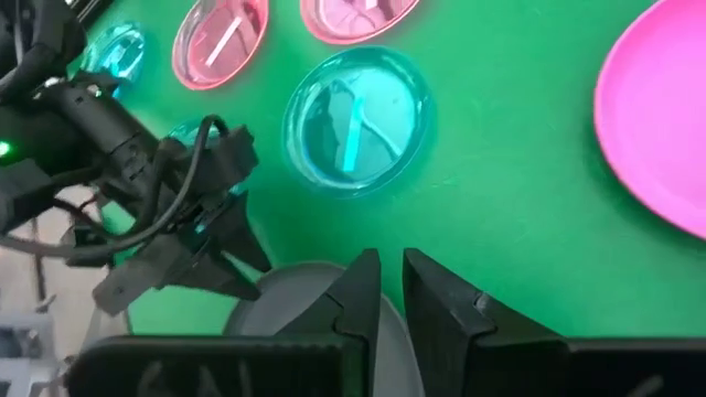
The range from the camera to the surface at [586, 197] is 26 cm.
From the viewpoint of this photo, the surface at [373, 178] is 33 cm away.
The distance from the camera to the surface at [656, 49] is 25 cm.
